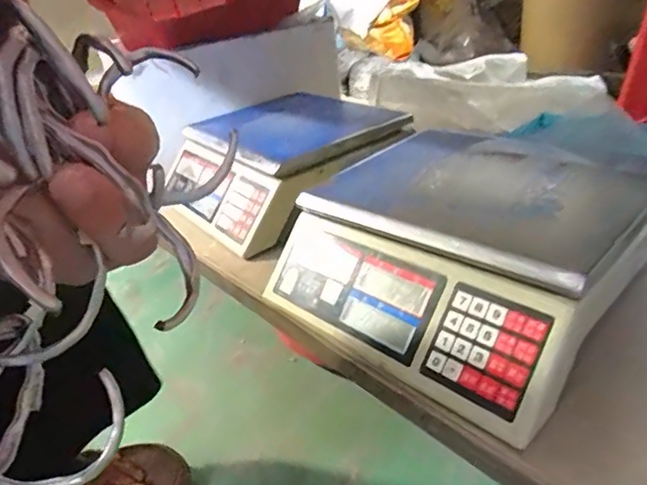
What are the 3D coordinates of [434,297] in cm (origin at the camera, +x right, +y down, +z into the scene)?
(8.6, 4.3, 38.0)

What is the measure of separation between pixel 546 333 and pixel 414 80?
0.550 meters

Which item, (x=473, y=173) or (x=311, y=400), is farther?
(x=311, y=400)

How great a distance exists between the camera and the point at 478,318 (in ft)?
1.154

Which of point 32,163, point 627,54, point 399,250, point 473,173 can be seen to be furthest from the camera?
point 627,54

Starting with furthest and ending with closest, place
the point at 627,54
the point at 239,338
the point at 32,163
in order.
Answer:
the point at 627,54, the point at 239,338, the point at 32,163

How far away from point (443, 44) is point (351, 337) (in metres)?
1.371

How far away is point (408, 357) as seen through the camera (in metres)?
0.378

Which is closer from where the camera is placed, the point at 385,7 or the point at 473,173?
the point at 473,173

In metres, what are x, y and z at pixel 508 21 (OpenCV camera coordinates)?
(0.683, -0.816, 1.795)

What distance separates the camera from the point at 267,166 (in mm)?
582

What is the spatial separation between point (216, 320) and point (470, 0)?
52.39 inches

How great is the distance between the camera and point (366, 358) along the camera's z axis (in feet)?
1.326

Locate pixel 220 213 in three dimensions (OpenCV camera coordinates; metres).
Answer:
(-0.131, -0.037, 0.623)

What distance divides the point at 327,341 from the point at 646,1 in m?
1.331

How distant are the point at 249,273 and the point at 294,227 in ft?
0.280

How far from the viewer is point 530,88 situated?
2.304ft

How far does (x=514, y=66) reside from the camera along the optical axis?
783mm

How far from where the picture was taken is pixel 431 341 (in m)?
0.370

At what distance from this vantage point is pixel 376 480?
1.746 ft

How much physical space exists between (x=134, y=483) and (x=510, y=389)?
0.400m

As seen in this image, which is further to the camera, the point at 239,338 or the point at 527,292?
the point at 239,338

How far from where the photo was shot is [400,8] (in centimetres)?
147.6
